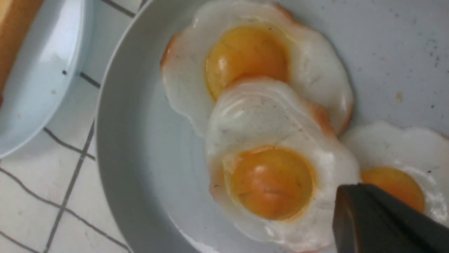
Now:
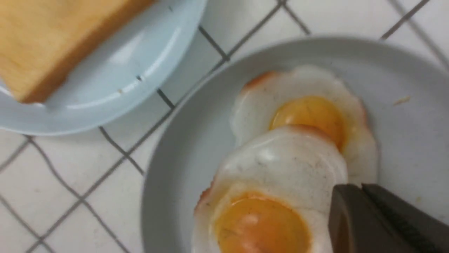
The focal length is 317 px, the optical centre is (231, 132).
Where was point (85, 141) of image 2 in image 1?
[43, 152]
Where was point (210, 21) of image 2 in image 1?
out of view
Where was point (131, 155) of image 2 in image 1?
[88, 151]
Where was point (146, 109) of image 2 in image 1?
[84, 101]
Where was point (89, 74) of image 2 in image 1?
[19, 86]
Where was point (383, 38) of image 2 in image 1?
out of view
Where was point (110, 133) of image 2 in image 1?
[58, 135]
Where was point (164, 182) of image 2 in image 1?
[124, 167]
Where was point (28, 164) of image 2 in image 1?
[4, 190]
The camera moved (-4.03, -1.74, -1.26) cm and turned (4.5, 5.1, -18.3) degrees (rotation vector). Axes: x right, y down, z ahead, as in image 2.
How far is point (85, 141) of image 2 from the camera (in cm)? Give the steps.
Same point in image 1: (43, 152)
Lens distortion: small
With the camera's turn undone = (43, 152) rotated by (-4.5, -5.1, 18.3) degrees = (2, 110)
Parallax in x = 2 - 85 = -83 px
Pixels from centre = 2 - 231 = -229 px
Depth = (focal length · move right - pixels from centre · move ahead) / parallax = (317 · (-4.03) - (-229) · (-1.26)) / (-83) = (-1277.51 - 288.54) / (-83) = -1566.05 / (-83) = 18.9 cm
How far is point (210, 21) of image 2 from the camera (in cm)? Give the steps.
Same point in image 1: out of view, so can't triangulate
Depth ≈ 17.2 cm
